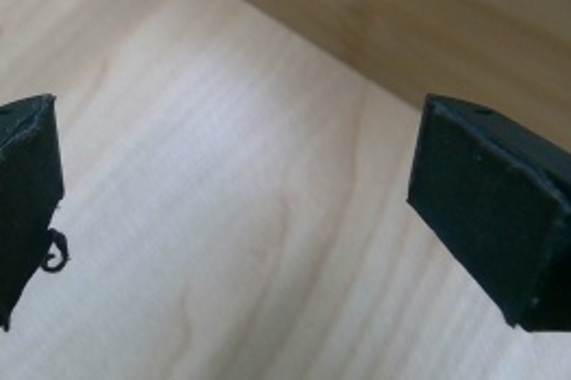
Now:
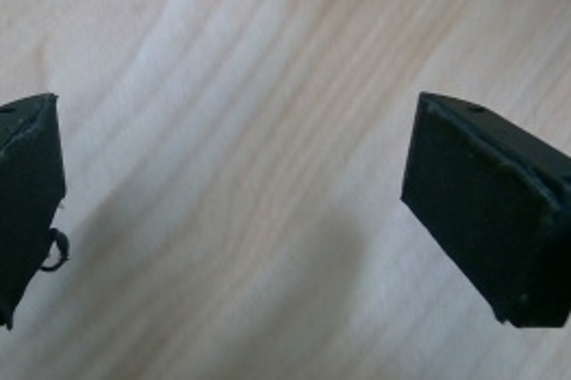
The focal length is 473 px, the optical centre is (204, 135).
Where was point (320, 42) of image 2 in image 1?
[427, 285]
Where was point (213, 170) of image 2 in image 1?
out of view
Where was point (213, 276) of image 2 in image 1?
out of view
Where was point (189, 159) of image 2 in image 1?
out of view
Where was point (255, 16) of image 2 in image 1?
[364, 259]
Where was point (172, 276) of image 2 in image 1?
out of view
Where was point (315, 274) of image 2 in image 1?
out of view
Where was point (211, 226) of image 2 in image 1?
out of view
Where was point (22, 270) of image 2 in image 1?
on the gripper
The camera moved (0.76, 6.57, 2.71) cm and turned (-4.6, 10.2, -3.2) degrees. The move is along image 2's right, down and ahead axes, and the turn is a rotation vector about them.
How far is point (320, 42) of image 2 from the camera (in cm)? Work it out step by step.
Same point in image 1: (427, 285)
Lens distortion: small
Without the rotation = (427, 285) rotated by (4.6, -10.2, 3.2) degrees = (321, 245)
Parallax in y = 245 − 42 = 203 px
Pixels from centre = 245 − 135 = 110 px
Depth = (focal length × move down − pixels from centre × move ahead) / parallax = (473 × 6.57 − 110 × 2.71) / 203 = (3107.61 − 298.1) / 203 = 2809.51 / 203 = 13.8 cm
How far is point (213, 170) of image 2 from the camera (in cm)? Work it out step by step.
Same point in image 1: out of view, so can't triangulate
Depth by eye ≈ 11.9 cm
